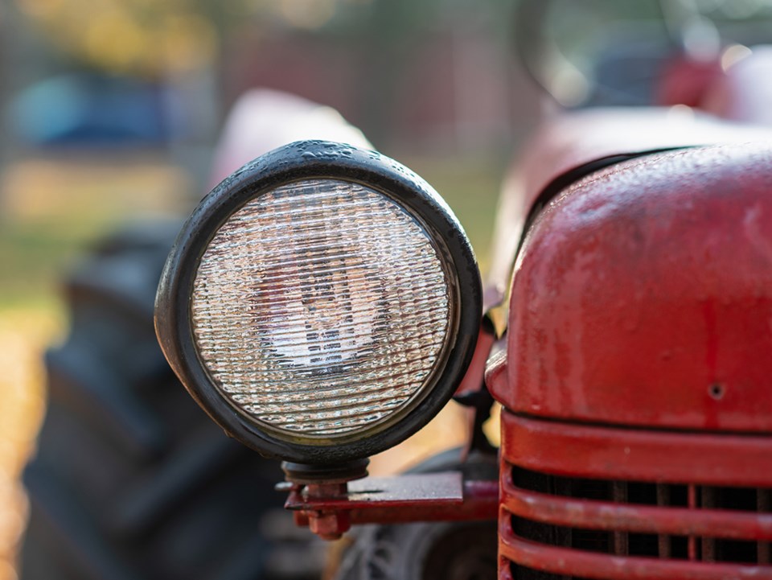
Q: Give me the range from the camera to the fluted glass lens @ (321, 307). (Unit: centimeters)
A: Approximately 69.3 centimeters.
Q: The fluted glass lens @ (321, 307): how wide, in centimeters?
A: Approximately 11.0 centimeters.
